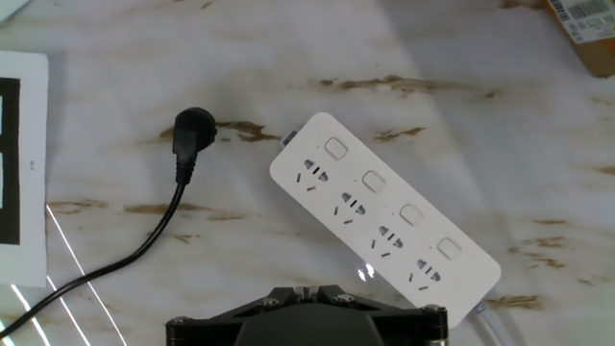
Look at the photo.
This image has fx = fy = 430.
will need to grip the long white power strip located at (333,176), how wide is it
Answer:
0.071m
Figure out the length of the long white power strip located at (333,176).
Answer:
0.206m
